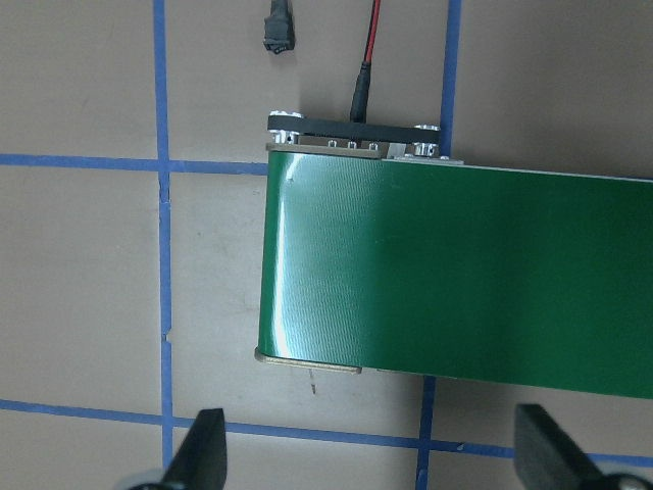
Compute the depth of pixel (327, 304) in camera coordinates. A rough figure will do.
Answer:
341 millimeters.
Compute the depth of pixel (282, 341) in camera coordinates. A rough figure will do.
Answer:
345 millimeters.
Compute the depth of pixel (204, 121) in camera coordinates. A rough figure will do.
Answer:
402 millimeters.
Compute the depth of pixel (115, 227) in camera coordinates. A rough figure will do.
Answer:
425 millimeters.
Compute the depth of pixel (568, 72) in camera coordinates. A rough figure will do.
Answer:
368 millimeters.
Compute the depth of pixel (139, 287) in camera coordinates. A rough figure will do.
Answer:
432 millimeters.
At what distance from the camera does pixel (253, 176) appear? A rough figure will do.
Answer:
405 millimeters.
need distance pixel (282, 341) to pixel (139, 287)
A rough figure will do.
Answer:
167 millimeters.
